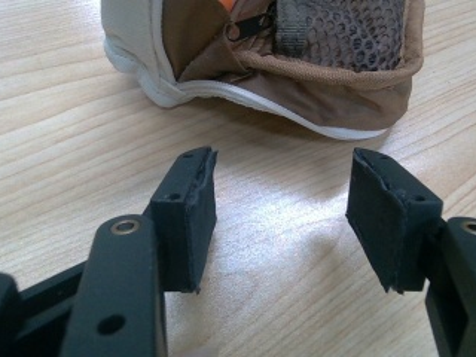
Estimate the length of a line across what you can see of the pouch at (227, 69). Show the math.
Actual size ≈ 11.2 cm
Edges: (118, 69), (418, 69)
Size in pixels = 418 - 118 = 300 px
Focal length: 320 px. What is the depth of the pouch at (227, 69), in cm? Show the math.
Distance = focal length * actual size / size in pixels = 320 * 11.2 / 300 = 11.9 cm
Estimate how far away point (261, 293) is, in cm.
10.6
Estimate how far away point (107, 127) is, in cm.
13.5
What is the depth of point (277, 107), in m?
0.11
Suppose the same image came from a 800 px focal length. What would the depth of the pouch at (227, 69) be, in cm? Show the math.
Distance = focal length * actual size / size in pixels = 800 * 11.2 / 300 = 29.9 cm
